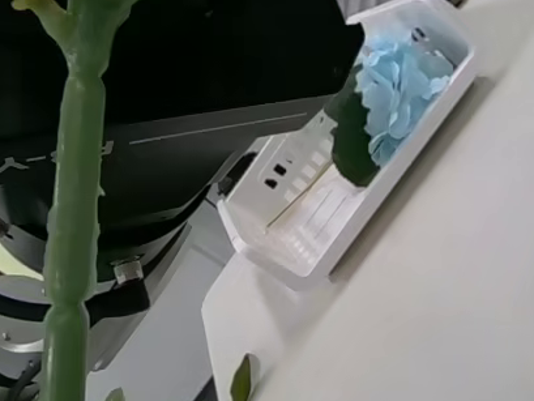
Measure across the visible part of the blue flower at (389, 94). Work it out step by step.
Physical size ≈ 8.7 cm
Opposite edges: (359, 71), (420, 117)
Apparent size = √((420 − 359)² + (117 − 71)²) = 76 px
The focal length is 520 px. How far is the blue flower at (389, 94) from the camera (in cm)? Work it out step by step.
Depth = focal length × physical size / apparent size = 520 × 8.7 / 76 = 59.5 cm
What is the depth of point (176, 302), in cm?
252.4
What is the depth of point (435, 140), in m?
0.61
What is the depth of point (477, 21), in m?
0.70
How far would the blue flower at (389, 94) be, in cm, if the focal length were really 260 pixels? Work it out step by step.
Depth = focal length × physical size / apparent size = 260 × 8.7 / 76 = 29.8 cm
